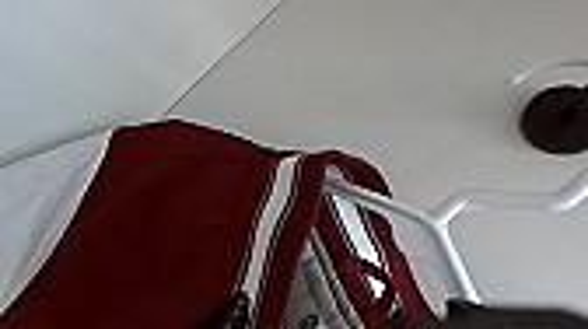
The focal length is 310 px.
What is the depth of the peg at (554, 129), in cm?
20.2
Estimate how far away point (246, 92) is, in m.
0.308
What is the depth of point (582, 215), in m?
0.185
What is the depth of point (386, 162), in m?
0.235
